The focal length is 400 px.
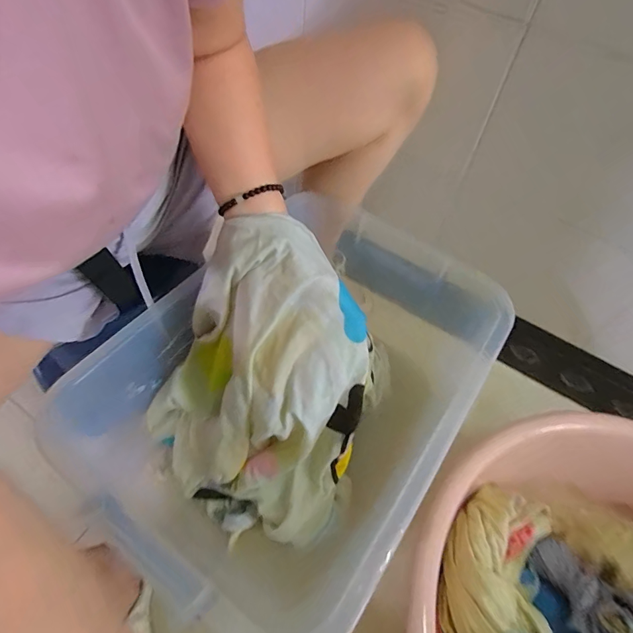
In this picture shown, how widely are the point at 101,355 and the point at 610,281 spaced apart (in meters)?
0.687

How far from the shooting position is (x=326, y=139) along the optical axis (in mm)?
500

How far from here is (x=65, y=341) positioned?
427 mm

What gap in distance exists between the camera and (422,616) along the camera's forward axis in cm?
42.8

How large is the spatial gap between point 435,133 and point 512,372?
1.596ft

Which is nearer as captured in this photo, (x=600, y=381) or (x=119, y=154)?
(x=119, y=154)

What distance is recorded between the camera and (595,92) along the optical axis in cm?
47.5

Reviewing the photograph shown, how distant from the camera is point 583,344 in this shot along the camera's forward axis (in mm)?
667

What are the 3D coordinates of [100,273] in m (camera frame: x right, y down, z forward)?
(-0.209, -0.041, 0.393)

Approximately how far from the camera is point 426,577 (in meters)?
0.451

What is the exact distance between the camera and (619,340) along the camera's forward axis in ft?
2.024

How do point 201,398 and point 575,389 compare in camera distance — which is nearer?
point 201,398

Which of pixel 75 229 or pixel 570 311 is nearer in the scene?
pixel 75 229

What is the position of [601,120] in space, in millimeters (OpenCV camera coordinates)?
(344, -236, 489)

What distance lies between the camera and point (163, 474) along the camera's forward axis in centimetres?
56.9

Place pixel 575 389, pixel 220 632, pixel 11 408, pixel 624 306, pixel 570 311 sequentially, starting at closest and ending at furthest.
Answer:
1. pixel 11 408
2. pixel 220 632
3. pixel 624 306
4. pixel 570 311
5. pixel 575 389

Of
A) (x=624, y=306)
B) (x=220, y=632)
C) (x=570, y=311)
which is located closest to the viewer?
(x=220, y=632)

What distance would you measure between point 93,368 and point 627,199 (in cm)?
66.9

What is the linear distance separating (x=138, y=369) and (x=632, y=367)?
72.7 cm

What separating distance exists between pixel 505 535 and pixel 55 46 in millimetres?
648

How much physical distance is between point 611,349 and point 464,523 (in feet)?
1.176

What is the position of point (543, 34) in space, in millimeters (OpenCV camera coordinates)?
(274, -340, 488)

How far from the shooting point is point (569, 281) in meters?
0.648
